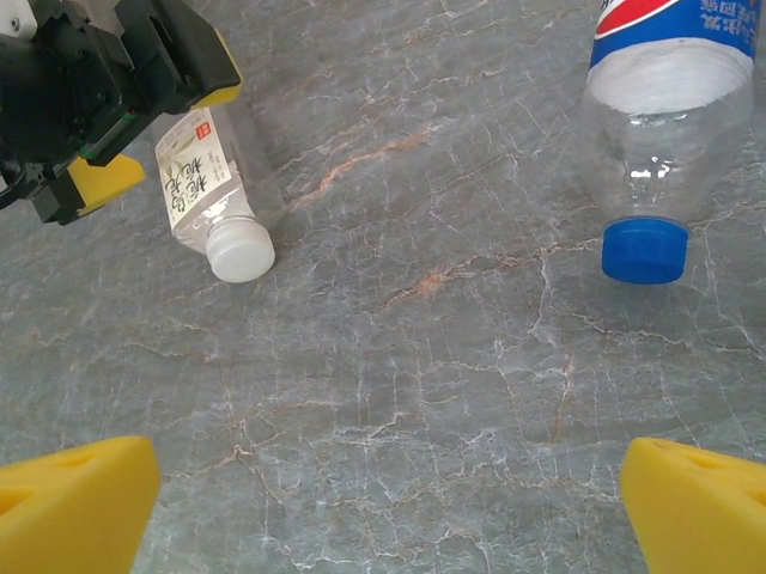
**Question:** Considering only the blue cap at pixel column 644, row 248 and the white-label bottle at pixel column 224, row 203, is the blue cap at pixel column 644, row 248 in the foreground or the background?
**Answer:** the foreground

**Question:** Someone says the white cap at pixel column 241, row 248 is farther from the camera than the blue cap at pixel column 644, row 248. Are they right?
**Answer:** yes

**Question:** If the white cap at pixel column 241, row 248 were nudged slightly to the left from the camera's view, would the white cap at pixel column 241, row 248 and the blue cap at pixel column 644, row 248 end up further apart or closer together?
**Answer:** further apart

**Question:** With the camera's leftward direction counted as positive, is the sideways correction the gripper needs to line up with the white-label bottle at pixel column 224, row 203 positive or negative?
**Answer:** positive

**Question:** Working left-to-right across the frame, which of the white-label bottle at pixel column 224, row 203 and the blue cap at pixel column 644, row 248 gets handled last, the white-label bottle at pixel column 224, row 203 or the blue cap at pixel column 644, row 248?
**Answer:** the blue cap

